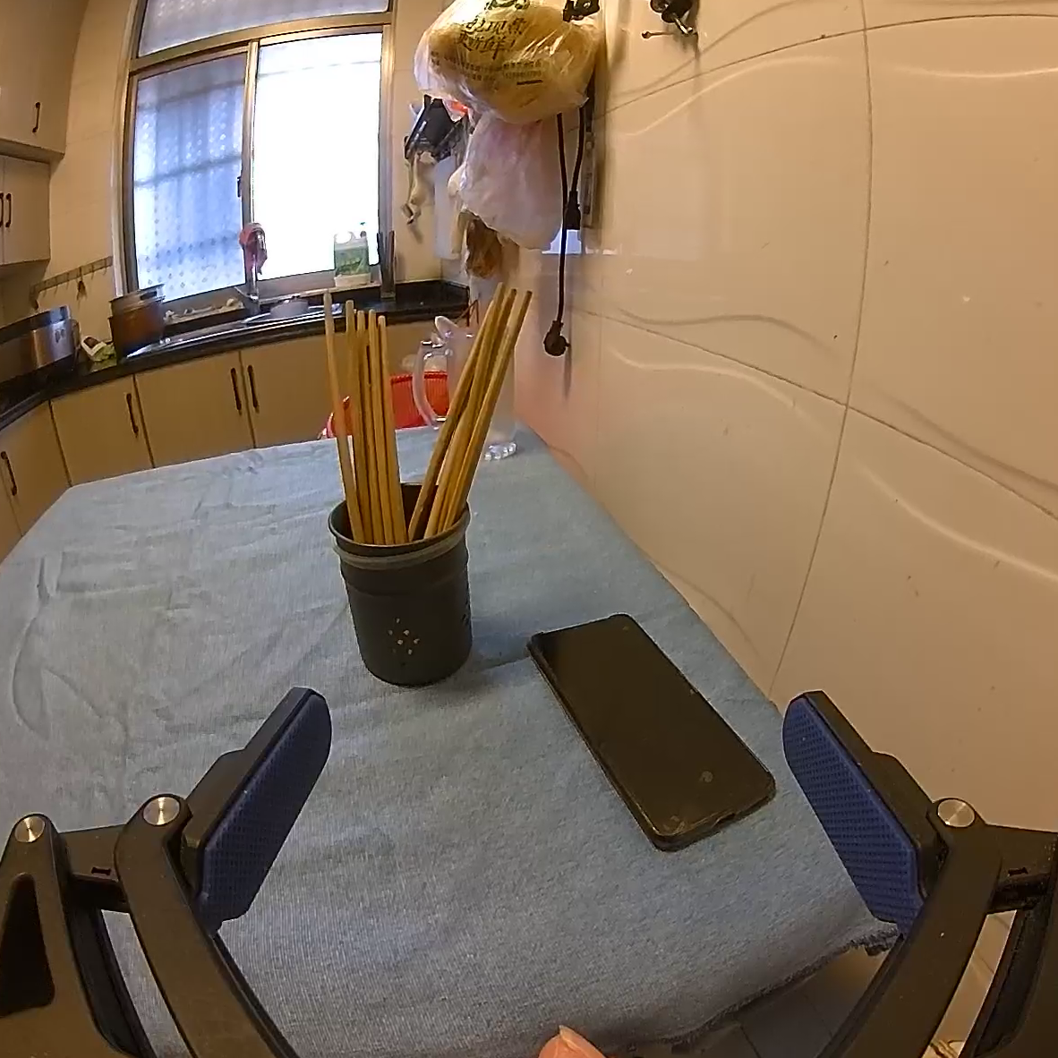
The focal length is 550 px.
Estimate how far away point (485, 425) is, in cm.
29.6
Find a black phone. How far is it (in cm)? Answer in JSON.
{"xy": [678, 766], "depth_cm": 26.1}
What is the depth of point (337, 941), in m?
0.17
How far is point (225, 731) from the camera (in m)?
0.27
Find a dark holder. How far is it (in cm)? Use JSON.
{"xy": [410, 601], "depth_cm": 29.1}
